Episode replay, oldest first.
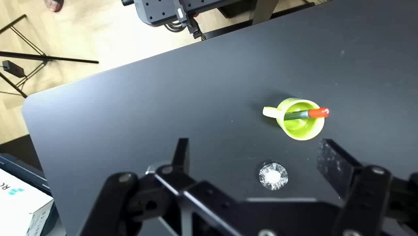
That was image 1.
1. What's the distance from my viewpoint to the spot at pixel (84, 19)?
Approximately 145.3 centimeters.
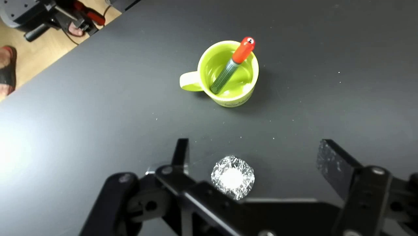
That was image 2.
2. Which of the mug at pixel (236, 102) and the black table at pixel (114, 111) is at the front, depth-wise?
The mug.
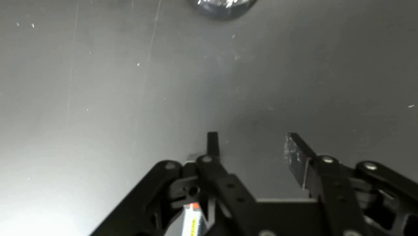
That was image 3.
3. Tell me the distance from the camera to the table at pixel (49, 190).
Approximately 24.1 centimeters.
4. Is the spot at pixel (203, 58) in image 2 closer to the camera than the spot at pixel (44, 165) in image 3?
No.
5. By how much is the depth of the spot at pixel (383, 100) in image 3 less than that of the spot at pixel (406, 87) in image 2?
16.4 centimeters.
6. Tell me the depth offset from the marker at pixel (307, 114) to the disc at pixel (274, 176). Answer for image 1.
Approximately 10.1 centimeters.
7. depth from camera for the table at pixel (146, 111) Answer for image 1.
Approximately 64.5 centimeters.
